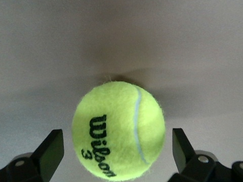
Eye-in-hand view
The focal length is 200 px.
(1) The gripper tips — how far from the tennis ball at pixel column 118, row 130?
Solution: roughly 0.056 meters
